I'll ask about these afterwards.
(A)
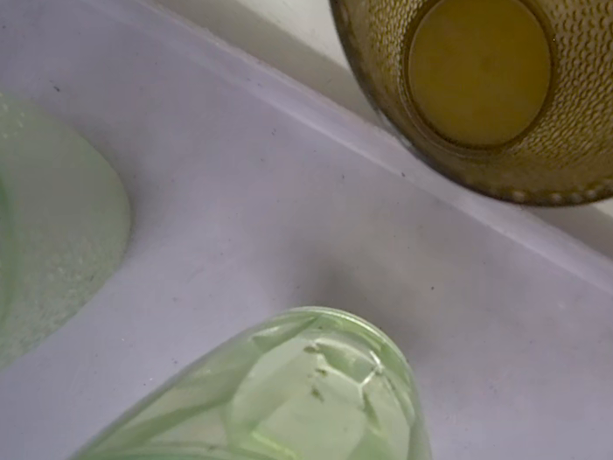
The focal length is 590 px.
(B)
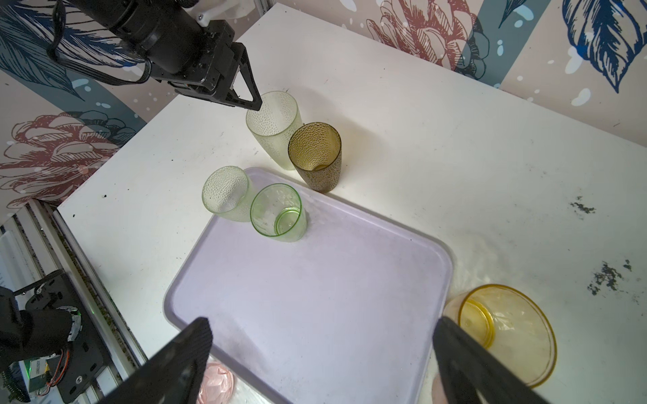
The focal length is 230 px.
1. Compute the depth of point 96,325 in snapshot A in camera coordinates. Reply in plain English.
The camera sees point 96,325 in snapshot A at a depth of 21.0 cm.
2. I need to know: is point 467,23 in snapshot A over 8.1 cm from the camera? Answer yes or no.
Yes
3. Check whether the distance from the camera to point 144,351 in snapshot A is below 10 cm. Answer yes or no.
No
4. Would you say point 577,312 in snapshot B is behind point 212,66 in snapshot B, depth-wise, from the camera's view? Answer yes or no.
Yes
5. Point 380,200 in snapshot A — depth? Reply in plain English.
The depth of point 380,200 in snapshot A is 19.3 cm.
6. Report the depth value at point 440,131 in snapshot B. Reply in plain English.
The distance from the camera to point 440,131 in snapshot B is 40.7 cm.
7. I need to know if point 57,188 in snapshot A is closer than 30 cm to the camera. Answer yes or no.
Yes
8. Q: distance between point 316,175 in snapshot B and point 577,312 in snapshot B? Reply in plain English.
A string stretched from point 316,175 in snapshot B to point 577,312 in snapshot B would measure 37.1 cm.
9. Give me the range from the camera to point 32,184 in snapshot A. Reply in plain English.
Seen from the camera, point 32,184 in snapshot A lies at a depth of 13.8 cm.
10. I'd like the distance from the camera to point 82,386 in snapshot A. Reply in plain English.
The depth of point 82,386 in snapshot A is 21.3 cm.
